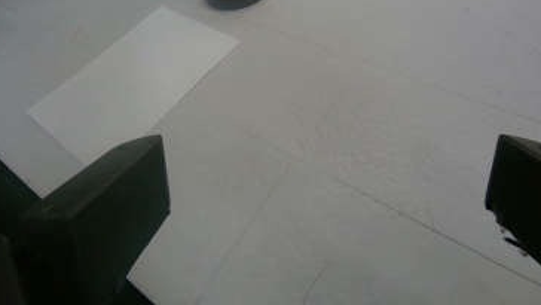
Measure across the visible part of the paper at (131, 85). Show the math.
True size ≈ 14.5 cm
Endpoints: (60, 142), (207, 27)
Size in the image = √((207 − 60)² + (142 − 27)²) = 187 px
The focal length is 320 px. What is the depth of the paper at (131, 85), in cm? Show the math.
Distance = focal length × true size / size in the image = 320 × 14.5 / 187 = 24.8 cm
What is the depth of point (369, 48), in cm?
24.5
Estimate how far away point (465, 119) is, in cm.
20.0
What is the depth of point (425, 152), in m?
0.19
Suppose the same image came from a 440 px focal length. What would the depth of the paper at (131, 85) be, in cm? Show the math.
Distance = focal length × true size / size in the image = 440 × 14.5 / 187 = 34.1 cm
